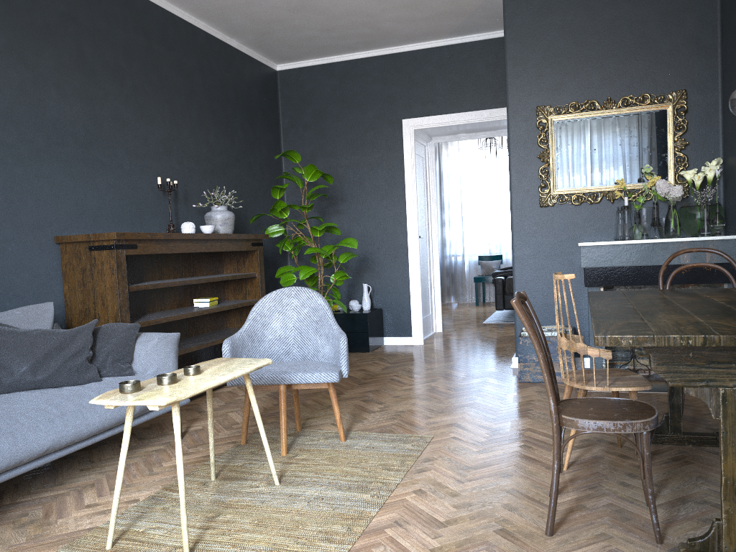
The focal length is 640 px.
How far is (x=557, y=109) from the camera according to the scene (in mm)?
4835

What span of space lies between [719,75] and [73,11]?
4397 mm

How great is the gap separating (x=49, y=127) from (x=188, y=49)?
70.0 inches

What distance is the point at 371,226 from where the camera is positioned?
6596 mm

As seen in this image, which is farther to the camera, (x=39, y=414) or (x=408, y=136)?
(x=408, y=136)

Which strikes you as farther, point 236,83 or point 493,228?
point 493,228

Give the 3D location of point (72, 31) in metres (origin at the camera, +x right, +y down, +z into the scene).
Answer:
(-1.88, -1.62, 4.05)

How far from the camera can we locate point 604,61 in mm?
4744

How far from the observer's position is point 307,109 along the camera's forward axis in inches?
265

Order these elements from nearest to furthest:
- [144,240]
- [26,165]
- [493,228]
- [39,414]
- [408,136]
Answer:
[39,414] < [26,165] < [144,240] < [408,136] < [493,228]

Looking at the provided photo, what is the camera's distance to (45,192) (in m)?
3.81

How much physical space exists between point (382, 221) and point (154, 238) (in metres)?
2.97

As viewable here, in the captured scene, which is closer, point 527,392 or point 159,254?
point 527,392

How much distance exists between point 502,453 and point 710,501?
917 mm

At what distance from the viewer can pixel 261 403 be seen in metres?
4.28

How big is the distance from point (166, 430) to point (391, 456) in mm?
1453

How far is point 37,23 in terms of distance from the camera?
379 centimetres

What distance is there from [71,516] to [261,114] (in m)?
4.73

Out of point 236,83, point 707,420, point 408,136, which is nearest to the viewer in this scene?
point 707,420

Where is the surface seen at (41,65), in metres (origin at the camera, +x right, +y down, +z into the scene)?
(-1.95, -1.32, 3.80)

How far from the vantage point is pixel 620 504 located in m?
2.38

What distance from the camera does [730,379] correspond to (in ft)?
6.06

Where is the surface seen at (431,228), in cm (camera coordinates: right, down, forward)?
(73, -66, 729)
